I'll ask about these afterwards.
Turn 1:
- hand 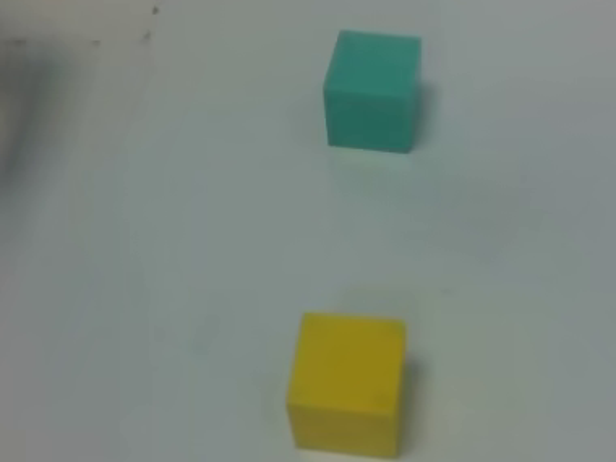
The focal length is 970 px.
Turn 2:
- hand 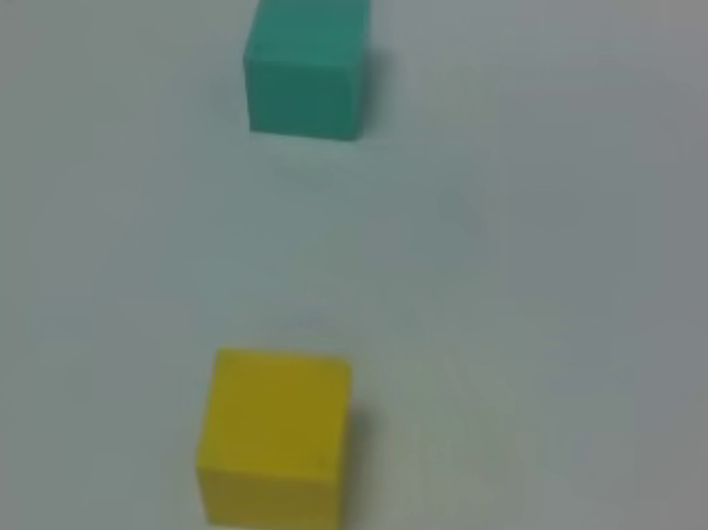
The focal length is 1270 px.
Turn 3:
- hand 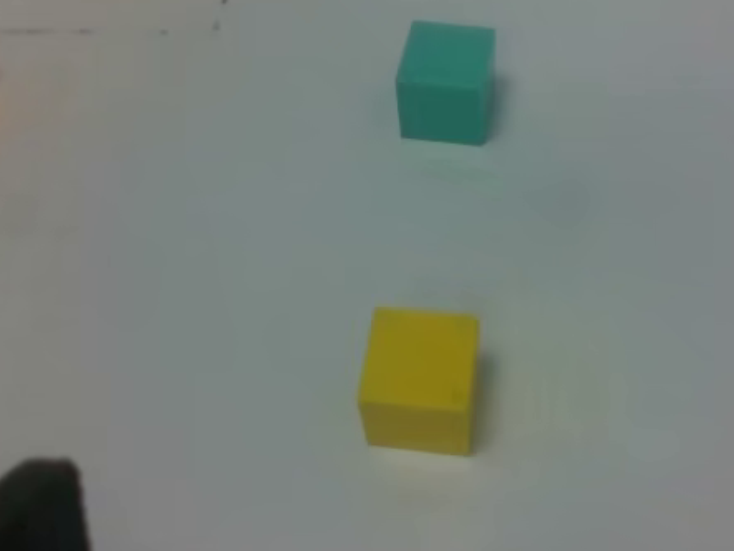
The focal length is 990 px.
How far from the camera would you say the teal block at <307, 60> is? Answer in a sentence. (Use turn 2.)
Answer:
I'd say 40.7 cm.
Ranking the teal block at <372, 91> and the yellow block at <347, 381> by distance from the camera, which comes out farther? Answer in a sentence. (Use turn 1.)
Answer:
It would be the teal block.
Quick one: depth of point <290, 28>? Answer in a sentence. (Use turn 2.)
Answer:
That's 41.5 cm.
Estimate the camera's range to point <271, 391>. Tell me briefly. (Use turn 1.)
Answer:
36.0 cm.
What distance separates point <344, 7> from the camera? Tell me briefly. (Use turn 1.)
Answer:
Around 49.8 cm.
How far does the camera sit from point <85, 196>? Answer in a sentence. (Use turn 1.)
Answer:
The camera is 42.9 cm from point <85, 196>.
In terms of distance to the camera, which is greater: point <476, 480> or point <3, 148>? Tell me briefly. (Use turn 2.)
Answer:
Looks like point <3, 148>.
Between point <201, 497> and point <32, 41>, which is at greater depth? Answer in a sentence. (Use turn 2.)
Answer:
Point <32, 41> is the more distant one.
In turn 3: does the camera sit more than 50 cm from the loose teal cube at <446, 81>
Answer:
nope
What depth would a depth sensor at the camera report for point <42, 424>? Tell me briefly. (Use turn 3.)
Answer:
36.5 cm or so.
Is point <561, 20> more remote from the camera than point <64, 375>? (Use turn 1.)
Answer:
yep
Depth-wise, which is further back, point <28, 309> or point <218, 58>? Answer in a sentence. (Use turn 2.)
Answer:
The more distant is point <218, 58>.
